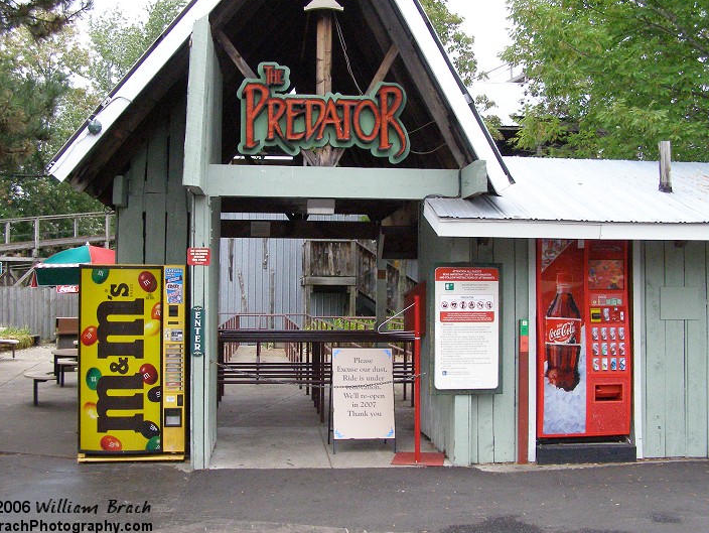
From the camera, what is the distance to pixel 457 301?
27.2ft

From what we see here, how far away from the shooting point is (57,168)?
26.0ft

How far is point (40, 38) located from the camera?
10851mm

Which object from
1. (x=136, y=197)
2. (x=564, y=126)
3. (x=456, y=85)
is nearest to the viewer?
(x=456, y=85)

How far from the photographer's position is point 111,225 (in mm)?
39436

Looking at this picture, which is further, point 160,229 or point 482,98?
point 482,98

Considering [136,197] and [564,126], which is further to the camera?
[564,126]

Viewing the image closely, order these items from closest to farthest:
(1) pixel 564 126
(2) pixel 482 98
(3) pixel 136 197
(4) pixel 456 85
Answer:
(4) pixel 456 85
(3) pixel 136 197
(1) pixel 564 126
(2) pixel 482 98

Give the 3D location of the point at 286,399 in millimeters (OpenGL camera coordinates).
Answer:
(-1192, -2331, -13189)

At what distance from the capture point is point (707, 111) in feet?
46.3

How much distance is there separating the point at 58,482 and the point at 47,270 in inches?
244

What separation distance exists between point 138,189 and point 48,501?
13.3 feet

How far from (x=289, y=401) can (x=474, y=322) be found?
18.1 feet

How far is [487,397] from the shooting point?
839 cm

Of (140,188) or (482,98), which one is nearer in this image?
(140,188)

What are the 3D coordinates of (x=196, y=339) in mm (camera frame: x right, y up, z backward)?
(-1642, -755, -7828)

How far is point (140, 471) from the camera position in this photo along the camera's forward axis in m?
7.99

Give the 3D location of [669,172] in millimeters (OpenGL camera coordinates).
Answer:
(4030, 1199, -9613)

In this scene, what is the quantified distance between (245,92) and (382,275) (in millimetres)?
5628

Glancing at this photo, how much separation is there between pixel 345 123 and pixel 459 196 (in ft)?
4.96

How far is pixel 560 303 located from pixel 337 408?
2829 millimetres

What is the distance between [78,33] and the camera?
40.2 metres

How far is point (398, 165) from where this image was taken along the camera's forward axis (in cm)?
1157
